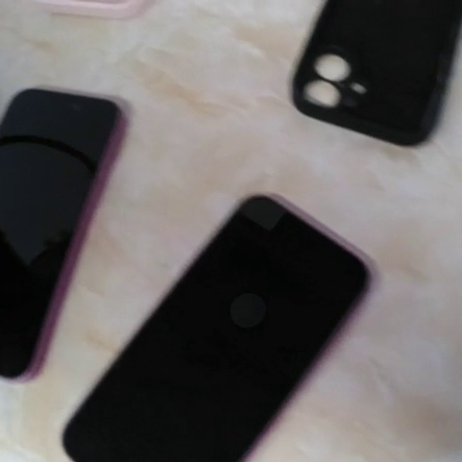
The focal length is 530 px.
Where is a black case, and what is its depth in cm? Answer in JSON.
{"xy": [381, 63], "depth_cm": 26.5}
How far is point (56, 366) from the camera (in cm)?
23.1
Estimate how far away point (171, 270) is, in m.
0.243
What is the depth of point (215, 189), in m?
0.254
